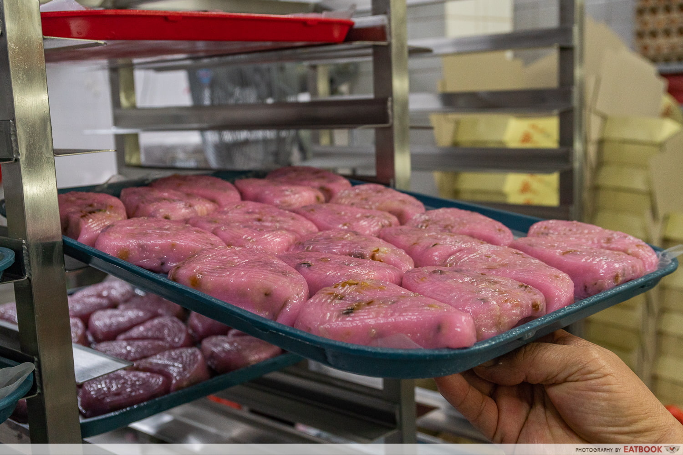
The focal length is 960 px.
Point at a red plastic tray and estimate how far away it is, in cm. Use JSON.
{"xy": [188, 26], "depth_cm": 97.0}
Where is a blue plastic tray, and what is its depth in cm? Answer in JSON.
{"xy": [368, 353], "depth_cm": 74.8}
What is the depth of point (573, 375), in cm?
93.5
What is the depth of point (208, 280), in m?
0.847
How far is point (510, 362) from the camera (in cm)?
96.0
